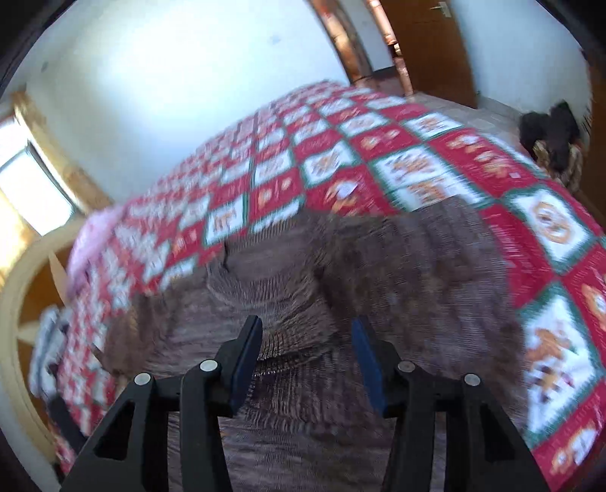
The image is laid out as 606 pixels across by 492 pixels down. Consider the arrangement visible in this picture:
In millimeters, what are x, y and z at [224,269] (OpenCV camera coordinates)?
(-99, 11, 274)

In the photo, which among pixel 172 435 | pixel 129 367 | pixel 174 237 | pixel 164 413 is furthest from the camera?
pixel 174 237

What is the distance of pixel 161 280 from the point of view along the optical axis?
357 millimetres

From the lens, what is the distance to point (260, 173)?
42.5 cm

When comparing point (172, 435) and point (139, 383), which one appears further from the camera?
point (172, 435)

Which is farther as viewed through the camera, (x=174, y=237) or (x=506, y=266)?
(x=174, y=237)

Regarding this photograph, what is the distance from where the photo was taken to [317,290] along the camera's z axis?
0.620 ft

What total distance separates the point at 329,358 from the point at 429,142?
0.992 ft

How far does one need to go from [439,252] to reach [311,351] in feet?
0.383

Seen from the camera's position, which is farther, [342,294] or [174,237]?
[174,237]

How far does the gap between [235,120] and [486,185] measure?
215.4cm

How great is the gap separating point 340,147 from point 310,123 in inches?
8.19

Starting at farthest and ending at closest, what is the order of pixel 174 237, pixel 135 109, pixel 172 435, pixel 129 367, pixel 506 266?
1. pixel 135 109
2. pixel 174 237
3. pixel 129 367
4. pixel 172 435
5. pixel 506 266

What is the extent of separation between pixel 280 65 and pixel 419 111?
1.869 meters

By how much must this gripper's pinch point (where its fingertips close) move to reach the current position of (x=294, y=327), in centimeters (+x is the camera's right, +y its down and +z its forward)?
(-1.0, 1.6, 4.9)

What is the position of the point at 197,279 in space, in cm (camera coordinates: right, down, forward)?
(-14.6, 2.6, 29.0)

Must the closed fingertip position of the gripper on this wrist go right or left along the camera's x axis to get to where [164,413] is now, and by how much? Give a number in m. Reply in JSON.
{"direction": "left", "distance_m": 0.051}

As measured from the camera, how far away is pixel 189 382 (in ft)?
0.208

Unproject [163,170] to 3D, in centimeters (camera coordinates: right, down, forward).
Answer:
(-144.6, -91.9, 192.2)

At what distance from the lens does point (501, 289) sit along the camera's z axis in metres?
0.115

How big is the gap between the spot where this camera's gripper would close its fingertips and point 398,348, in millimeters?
63

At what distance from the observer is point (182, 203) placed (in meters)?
0.563

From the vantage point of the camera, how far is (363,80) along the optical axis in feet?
9.317

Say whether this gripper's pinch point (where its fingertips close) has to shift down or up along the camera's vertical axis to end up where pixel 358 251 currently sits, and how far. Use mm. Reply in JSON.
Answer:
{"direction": "up", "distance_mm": 44}

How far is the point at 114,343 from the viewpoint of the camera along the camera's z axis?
1.056 ft

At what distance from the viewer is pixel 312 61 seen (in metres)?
1.484

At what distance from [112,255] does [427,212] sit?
1.106m
